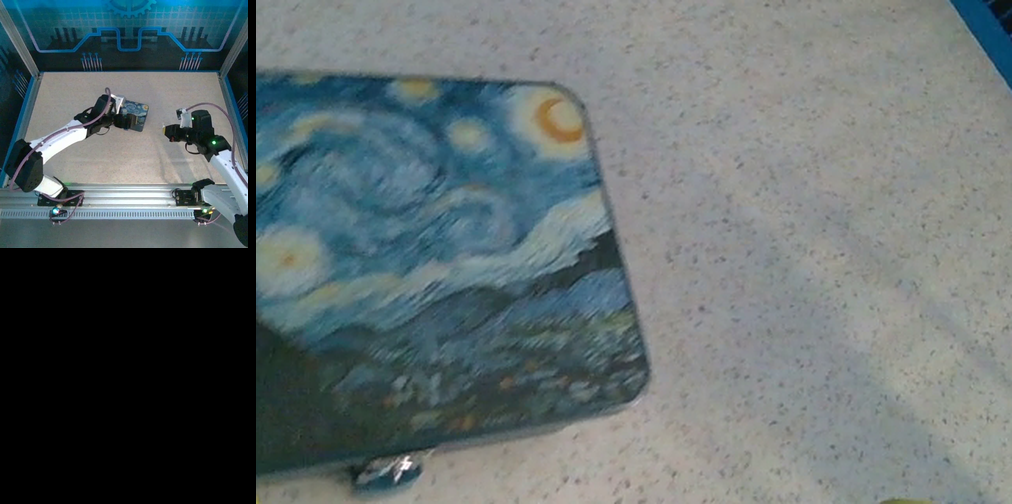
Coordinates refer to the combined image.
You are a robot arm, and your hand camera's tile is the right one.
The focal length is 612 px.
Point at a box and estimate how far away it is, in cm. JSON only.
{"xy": [338, 245], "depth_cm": 18.7}
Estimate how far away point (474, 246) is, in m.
0.203
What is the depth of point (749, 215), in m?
0.353
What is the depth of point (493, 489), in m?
0.253
